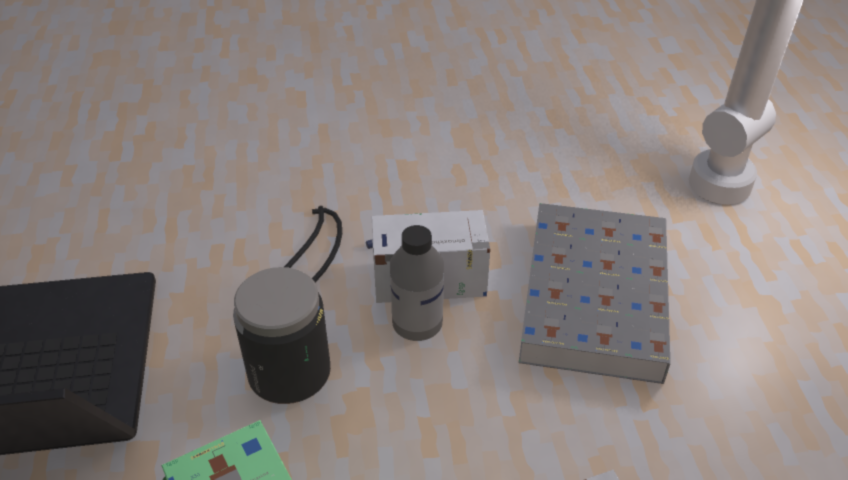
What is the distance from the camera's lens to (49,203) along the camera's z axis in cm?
107.3

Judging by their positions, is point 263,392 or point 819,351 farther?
point 819,351

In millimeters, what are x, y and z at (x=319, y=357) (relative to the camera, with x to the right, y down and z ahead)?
(-102, 114, 829)

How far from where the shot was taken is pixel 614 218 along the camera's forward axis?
1.001 meters

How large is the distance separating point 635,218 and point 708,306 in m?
0.132

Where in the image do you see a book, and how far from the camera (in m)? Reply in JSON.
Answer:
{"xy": [598, 294], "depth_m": 0.914}

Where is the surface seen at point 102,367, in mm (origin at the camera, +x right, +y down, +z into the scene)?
(-328, 130, 870)

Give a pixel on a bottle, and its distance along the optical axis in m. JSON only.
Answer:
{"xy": [417, 286], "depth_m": 0.853}

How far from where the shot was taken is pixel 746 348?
904 millimetres

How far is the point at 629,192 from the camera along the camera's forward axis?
1.087 m

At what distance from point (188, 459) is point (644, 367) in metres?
0.480

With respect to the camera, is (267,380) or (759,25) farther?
(759,25)

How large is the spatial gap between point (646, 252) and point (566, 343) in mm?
169

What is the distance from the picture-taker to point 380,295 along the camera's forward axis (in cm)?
94.2

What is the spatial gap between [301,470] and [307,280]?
0.178 meters

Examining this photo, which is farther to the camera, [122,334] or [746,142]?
[746,142]

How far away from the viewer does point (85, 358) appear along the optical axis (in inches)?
34.60

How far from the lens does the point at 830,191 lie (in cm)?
108.9

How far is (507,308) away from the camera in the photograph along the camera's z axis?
945 millimetres
